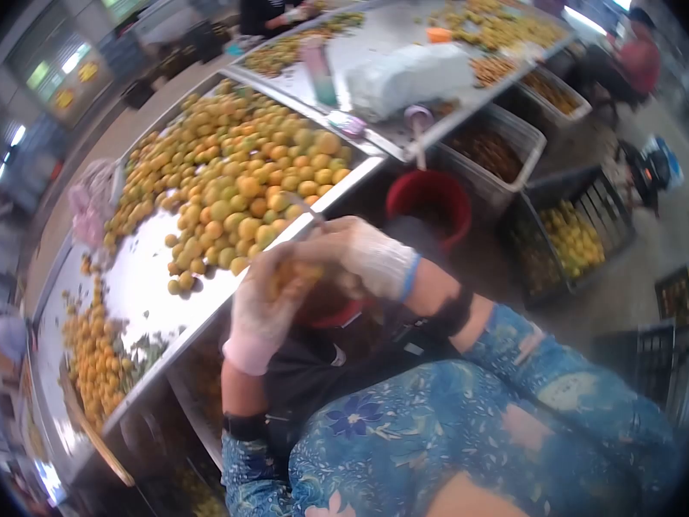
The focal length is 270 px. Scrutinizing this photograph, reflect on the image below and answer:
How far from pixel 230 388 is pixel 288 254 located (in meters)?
0.167

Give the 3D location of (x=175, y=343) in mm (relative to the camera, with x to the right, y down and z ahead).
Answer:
(-379, 192, 489)

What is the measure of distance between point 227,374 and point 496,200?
0.863 metres

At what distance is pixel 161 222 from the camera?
0.691 m

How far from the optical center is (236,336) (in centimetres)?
25.8

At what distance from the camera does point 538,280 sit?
70.0cm

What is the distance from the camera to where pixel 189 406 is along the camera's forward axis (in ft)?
2.092

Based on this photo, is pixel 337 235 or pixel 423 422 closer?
pixel 423 422

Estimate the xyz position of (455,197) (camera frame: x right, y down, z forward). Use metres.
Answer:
(0.382, -0.207, 0.842)

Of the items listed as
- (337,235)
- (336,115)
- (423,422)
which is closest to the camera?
(423,422)

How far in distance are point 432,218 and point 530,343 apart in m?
0.758

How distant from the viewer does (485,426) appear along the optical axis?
0.169 metres

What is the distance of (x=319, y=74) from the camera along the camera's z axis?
604 mm

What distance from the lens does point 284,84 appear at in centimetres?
80.5

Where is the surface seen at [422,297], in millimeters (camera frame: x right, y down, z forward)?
(83, 42, 275)

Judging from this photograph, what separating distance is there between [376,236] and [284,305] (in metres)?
0.121

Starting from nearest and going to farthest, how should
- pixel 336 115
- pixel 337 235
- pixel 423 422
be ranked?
pixel 423 422 < pixel 337 235 < pixel 336 115

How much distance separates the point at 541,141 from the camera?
67.1cm

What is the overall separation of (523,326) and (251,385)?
0.311 metres

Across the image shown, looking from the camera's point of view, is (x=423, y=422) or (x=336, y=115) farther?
(x=336, y=115)

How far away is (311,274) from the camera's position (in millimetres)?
294

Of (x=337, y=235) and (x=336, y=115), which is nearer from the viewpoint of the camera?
(x=337, y=235)

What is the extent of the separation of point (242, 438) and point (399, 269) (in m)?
0.266
